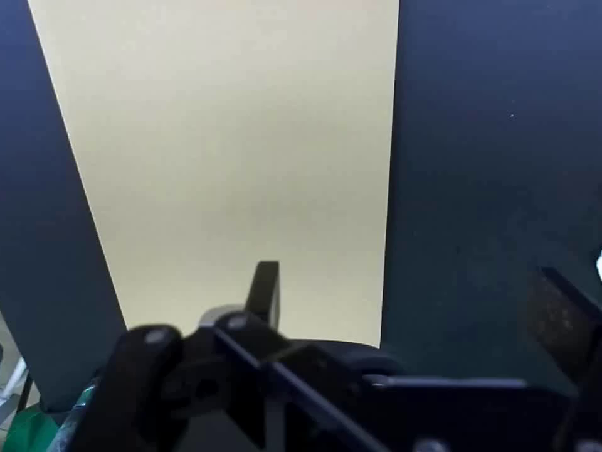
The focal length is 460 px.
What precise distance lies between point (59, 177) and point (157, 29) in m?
0.191

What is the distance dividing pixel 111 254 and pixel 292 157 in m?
0.238

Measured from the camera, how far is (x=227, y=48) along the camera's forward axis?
0.406 meters

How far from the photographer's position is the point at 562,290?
135 millimetres

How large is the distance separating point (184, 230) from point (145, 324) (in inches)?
5.94

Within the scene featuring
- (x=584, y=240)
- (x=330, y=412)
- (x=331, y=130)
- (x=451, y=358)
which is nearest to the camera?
(x=330, y=412)

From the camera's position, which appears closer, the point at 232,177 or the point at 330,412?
the point at 330,412

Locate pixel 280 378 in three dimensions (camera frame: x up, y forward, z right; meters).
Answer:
(-0.030, 0.090, -0.004)

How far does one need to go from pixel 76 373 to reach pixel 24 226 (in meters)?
0.230

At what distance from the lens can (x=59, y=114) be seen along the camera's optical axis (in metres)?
0.448

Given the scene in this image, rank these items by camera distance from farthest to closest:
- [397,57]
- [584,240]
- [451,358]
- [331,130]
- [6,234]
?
[451,358]
[6,234]
[584,240]
[331,130]
[397,57]

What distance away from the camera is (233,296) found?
0.543 m

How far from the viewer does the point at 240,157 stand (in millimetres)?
456

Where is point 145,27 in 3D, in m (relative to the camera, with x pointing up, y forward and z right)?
(0.170, 0.403, -0.134)

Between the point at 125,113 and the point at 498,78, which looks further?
the point at 125,113

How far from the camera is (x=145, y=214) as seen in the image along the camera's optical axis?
496 mm

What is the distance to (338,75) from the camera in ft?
1.345

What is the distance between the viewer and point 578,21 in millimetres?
377

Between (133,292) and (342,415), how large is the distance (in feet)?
1.690

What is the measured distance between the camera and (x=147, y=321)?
57.2 cm

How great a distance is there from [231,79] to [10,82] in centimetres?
20.5

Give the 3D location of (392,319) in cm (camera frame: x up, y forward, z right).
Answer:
(-11.2, 55.0, 11.0)

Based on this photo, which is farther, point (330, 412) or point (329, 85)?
point (329, 85)
